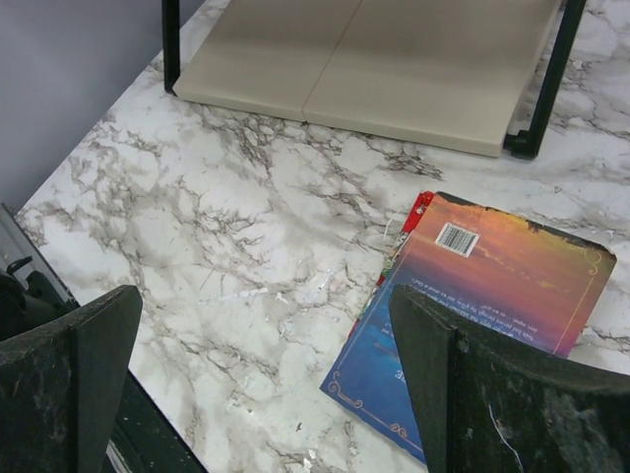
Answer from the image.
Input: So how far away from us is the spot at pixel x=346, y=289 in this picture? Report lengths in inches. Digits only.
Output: 17.3
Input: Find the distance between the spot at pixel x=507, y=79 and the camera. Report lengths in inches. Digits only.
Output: 17.8
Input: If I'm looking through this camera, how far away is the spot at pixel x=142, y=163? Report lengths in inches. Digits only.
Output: 24.3
